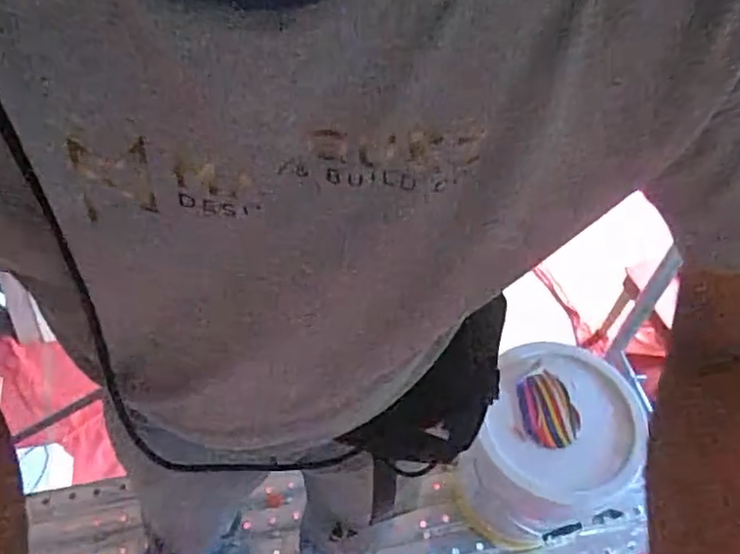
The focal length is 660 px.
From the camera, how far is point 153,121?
0.25 meters

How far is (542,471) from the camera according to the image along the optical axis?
1099mm

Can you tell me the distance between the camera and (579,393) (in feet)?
3.85

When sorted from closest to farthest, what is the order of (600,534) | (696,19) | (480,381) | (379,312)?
1. (696,19)
2. (379,312)
3. (480,381)
4. (600,534)

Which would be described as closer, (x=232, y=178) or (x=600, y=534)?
(x=232, y=178)

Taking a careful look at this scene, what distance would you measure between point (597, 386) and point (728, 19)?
1.03 m

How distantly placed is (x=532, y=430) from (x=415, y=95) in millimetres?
976

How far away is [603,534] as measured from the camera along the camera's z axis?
1408 mm

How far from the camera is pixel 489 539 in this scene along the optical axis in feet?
4.59

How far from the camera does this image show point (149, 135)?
25.3 cm

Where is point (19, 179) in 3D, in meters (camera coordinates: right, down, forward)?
(-0.145, -0.040, 0.274)

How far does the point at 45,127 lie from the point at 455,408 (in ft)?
1.36

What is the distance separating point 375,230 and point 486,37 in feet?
0.34

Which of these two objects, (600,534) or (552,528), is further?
(600,534)

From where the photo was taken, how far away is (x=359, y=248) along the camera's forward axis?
0.31 metres

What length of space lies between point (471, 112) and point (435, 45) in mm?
35

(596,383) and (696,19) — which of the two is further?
(596,383)

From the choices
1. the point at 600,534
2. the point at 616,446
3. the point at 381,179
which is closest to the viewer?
the point at 381,179

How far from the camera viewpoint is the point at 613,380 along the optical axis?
3.918 ft

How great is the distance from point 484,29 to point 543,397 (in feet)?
3.33

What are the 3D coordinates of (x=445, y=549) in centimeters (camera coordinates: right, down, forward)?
(15.8, 57.1, 138.6)

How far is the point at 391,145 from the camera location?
27.1 centimetres

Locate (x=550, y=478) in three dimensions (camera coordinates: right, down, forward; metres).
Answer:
(0.297, 0.333, 1.092)
